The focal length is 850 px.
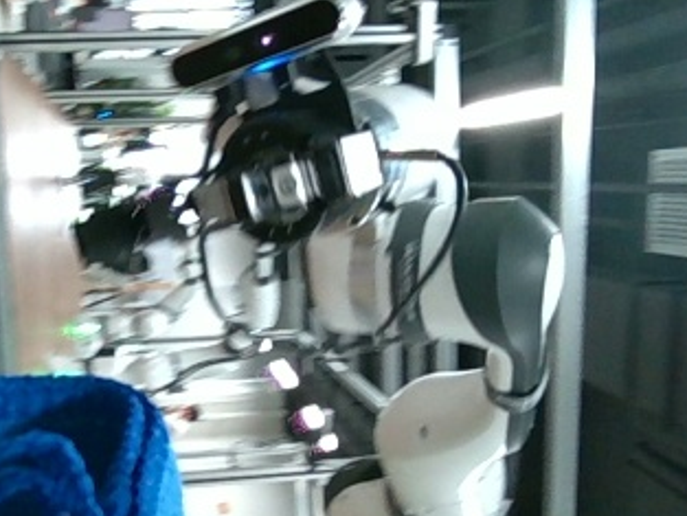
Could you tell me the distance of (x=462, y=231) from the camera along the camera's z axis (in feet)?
1.940

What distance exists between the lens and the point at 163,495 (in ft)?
0.442

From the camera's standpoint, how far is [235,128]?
0.499 m

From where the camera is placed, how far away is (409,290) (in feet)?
1.939

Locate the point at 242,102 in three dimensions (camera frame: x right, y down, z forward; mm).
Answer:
(-62, -93, 519)

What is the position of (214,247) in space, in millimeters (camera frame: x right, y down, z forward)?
(-86, -7, 556)

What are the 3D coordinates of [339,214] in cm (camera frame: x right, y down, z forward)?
(-0.4, -2.4, 49.2)

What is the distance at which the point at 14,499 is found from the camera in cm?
12.9

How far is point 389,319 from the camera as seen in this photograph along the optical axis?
0.599 m

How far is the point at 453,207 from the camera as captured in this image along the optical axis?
59.4cm

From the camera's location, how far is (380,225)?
1.979ft

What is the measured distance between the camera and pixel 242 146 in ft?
1.594
